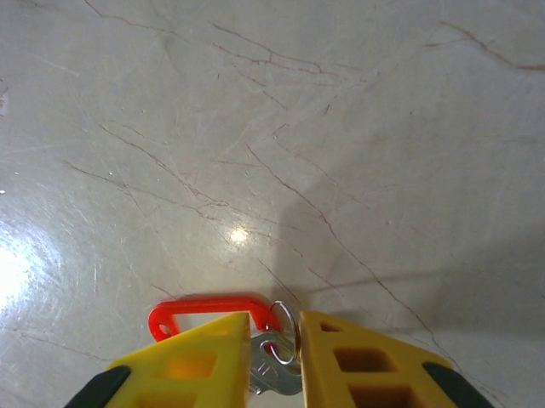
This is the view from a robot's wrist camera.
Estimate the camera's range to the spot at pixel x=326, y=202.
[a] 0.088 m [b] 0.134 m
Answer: a
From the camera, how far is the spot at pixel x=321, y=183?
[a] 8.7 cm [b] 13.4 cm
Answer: a
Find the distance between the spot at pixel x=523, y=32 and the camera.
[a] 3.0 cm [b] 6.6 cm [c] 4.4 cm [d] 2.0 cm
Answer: b
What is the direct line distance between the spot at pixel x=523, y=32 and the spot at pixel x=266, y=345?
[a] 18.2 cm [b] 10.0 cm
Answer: b
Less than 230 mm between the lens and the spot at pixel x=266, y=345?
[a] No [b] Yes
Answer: b
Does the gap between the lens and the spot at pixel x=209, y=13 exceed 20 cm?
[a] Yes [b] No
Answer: b
